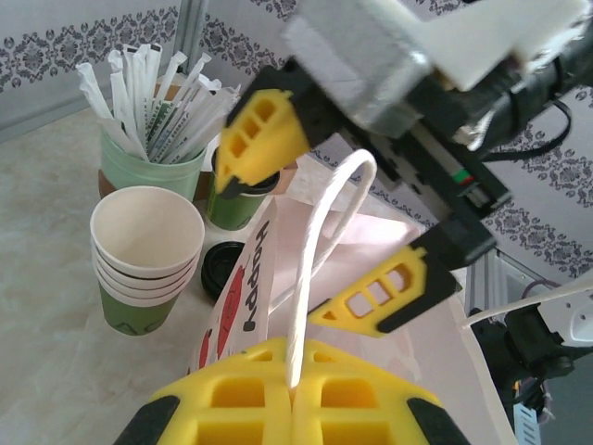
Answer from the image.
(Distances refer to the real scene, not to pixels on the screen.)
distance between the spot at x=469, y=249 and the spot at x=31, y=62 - 61.0 cm.
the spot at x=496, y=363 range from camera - 50.3 cm.
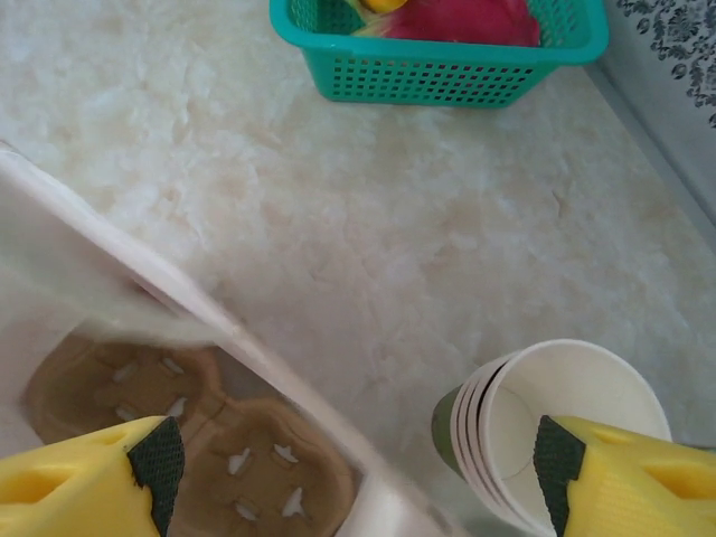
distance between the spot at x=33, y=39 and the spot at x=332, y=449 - 47.2 cm.
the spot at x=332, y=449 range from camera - 31.5 cm.
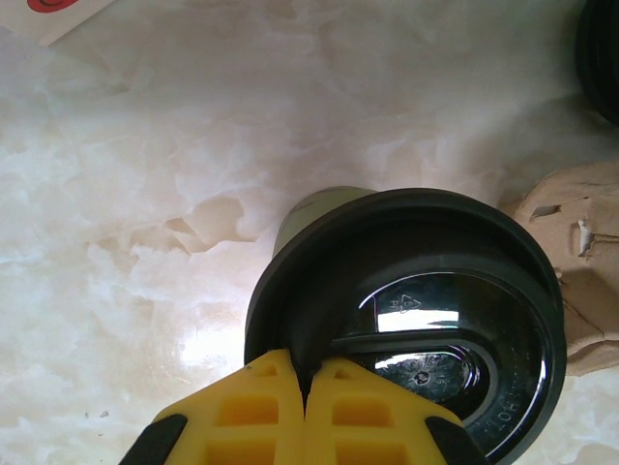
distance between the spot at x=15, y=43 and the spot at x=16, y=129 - 3.8 cm.
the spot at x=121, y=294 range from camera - 20.1 cm.
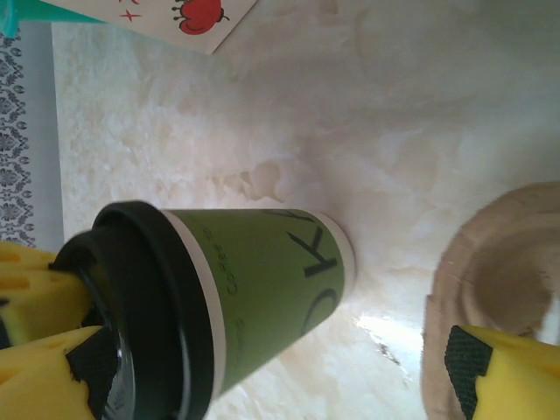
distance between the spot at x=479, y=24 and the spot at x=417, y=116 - 4.1 cm.
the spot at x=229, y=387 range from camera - 11.8 cm.
